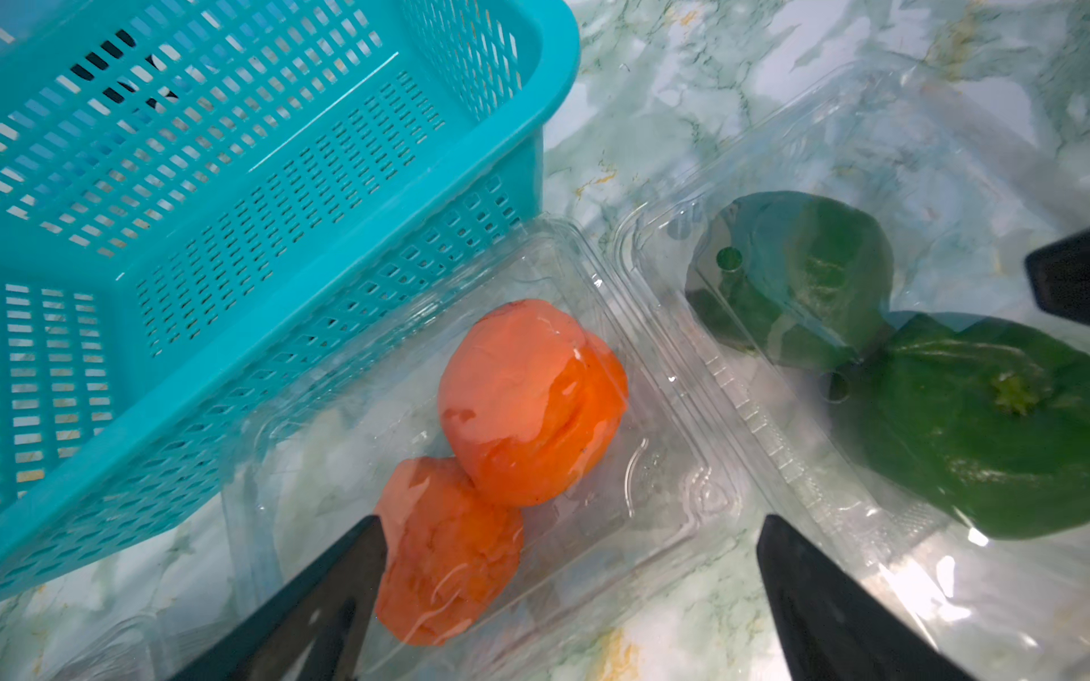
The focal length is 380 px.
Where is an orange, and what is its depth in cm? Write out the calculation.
Position in the image: (535, 381)
Edges: (472, 479), (584, 330)
Size in pixels = √((584 − 472)² + (479 − 330)²) = 186 px
Physical size ≈ 6.8 cm
Depth = focal length × physical size / size in pixels = 380 × 6.8 / 186 = 13.9 cm
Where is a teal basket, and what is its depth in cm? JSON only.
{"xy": [259, 164], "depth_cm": 29.4}
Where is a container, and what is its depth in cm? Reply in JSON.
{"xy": [883, 143], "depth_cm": 20.2}
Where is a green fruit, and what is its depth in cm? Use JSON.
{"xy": [963, 415], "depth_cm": 12.4}
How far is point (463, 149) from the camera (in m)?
0.128
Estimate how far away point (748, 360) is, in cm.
18.6
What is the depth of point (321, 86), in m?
0.290
